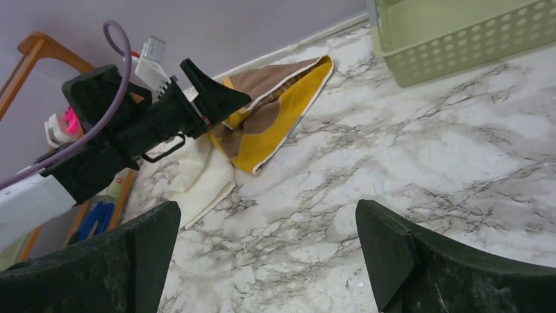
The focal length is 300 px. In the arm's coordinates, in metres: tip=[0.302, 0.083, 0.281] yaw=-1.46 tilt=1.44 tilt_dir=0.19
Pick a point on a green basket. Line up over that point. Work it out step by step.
Green basket: at (436, 36)
Where the gripper would land: (397, 286)
Error right in the image ≈ 0.122 m
Error up in the image ≈ 0.264 m
Image right, in the arm's axes = (cos(yaw), sin(yaw)) = (cos(-1.46), sin(-1.46)) = (0.111, -0.994)
Image up, in the arm's axes = (-sin(yaw), cos(yaw)) = (0.994, 0.111)
Move = error right × image right + error up × image up = 0.122 × (0.111, -0.994) + 0.264 × (0.994, 0.111) = (0.276, -0.092) m
New position = tip + move = (0.302, 0.083) + (0.276, -0.092) = (0.578, -0.009) m
Length of the move = √(0.276² + (-0.092)²) = 0.291 m
Already lined up (within 0.02 m)? 0.291 ≥ 0.02, so no
